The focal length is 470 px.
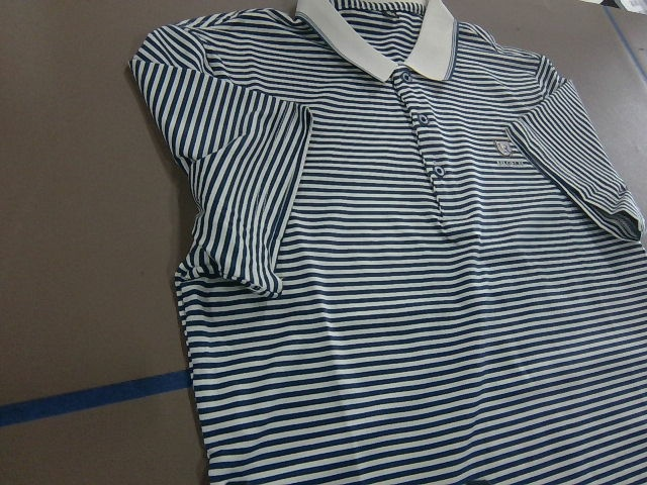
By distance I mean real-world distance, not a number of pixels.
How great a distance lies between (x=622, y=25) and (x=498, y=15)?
246mm

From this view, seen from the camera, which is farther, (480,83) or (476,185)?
(480,83)

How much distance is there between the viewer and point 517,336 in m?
0.357

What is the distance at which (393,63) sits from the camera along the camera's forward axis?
0.439 metres

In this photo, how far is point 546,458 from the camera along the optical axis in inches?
12.78

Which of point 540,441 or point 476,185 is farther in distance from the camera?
point 476,185

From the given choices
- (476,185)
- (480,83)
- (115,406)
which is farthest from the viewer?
(480,83)

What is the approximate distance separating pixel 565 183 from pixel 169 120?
0.363 meters

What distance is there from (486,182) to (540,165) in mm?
86

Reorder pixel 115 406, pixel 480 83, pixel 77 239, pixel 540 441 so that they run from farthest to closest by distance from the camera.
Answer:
1. pixel 480 83
2. pixel 540 441
3. pixel 77 239
4. pixel 115 406

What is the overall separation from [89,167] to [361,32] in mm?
285

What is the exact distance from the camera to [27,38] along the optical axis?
315mm

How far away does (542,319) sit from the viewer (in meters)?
0.374

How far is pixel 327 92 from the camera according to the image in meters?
0.395

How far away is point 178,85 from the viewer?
332mm

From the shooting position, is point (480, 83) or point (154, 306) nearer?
point (154, 306)

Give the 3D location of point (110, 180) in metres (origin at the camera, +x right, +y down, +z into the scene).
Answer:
(-0.135, -0.041, 0.297)

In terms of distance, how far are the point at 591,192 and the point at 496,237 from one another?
0.136 m

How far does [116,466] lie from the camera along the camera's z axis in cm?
23.7

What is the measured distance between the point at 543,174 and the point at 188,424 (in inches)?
15.25

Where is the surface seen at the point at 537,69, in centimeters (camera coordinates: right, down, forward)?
(23.9, -19.7, 52.5)

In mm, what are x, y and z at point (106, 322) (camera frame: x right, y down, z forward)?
(-121, 43, 263)

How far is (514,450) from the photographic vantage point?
12.53 inches
